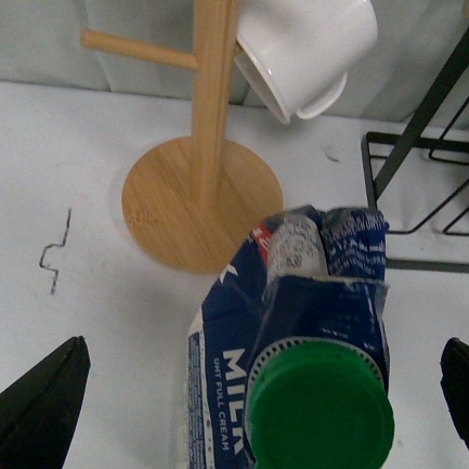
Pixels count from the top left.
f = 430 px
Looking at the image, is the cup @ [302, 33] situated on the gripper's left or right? right
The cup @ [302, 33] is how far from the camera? approximately 8.6 inches
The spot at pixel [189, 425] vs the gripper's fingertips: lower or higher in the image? lower
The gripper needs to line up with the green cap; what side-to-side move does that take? right: 0.4 inches
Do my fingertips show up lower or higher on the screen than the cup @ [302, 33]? lower
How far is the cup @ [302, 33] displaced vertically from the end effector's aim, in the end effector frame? up: 2.2 inches
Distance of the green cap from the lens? approximately 3.3 inches
